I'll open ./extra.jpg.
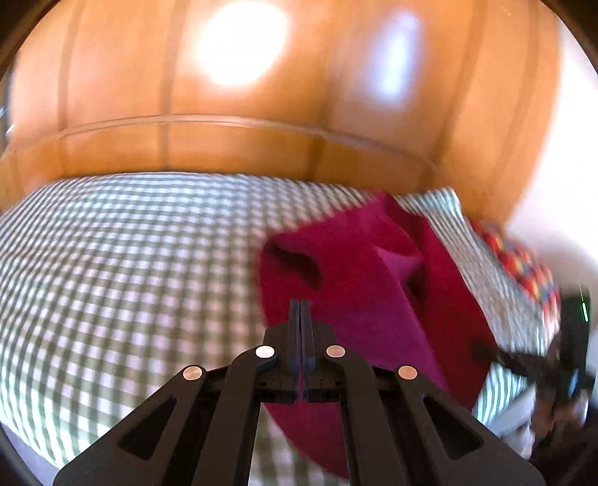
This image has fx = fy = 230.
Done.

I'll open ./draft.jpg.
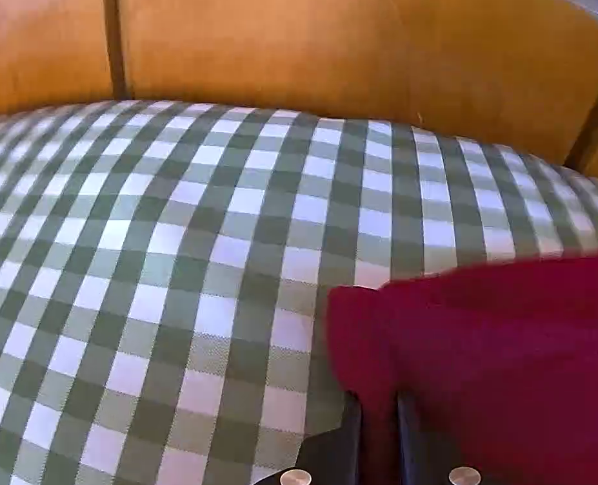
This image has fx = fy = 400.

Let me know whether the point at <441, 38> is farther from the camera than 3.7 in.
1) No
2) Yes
2)
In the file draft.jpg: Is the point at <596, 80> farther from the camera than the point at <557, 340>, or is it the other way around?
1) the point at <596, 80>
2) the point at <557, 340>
1)
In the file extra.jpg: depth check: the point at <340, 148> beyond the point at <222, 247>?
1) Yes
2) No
1)
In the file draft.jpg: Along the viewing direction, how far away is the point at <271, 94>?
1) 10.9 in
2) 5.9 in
1)
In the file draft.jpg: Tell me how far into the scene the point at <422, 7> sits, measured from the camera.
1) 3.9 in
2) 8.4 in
2)
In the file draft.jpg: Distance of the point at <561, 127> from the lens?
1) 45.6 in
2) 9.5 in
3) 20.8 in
2)
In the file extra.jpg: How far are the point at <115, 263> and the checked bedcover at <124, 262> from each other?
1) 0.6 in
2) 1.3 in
1)
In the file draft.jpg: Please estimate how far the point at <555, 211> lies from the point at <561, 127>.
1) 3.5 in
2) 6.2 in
1)
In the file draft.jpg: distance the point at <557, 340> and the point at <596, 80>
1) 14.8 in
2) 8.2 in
2)
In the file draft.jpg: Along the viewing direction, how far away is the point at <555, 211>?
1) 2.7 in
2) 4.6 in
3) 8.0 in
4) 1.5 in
3)
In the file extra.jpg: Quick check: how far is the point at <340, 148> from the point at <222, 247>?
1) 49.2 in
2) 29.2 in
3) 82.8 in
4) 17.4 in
4)
